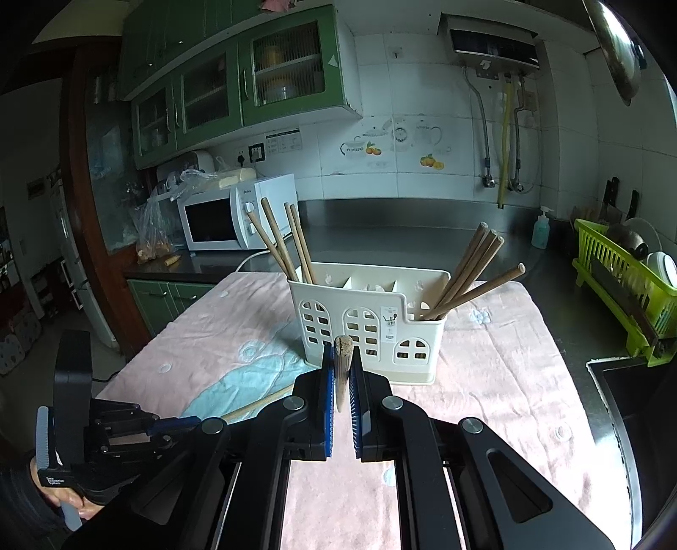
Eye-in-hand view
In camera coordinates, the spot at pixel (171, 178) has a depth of 1.040 metres.
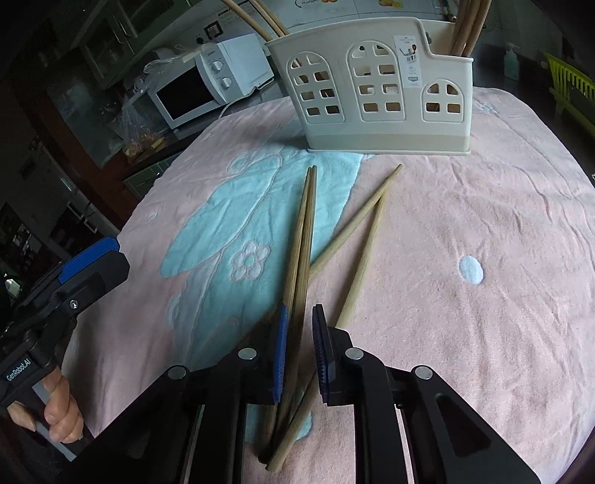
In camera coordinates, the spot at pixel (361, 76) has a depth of 0.153 metres.
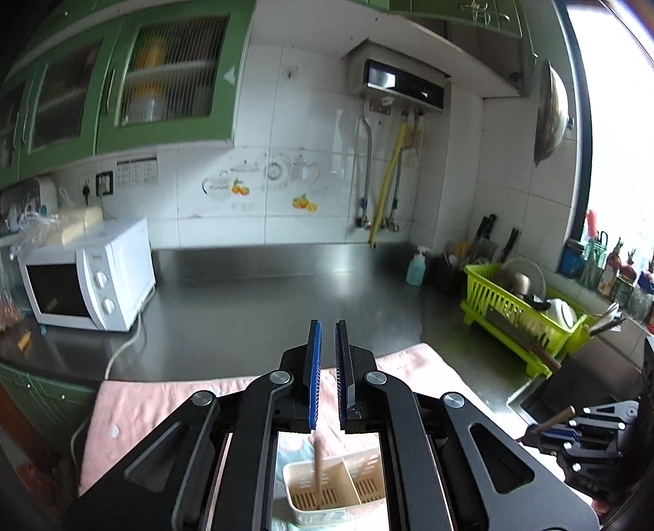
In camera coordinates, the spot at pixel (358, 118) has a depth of 0.847 metres.
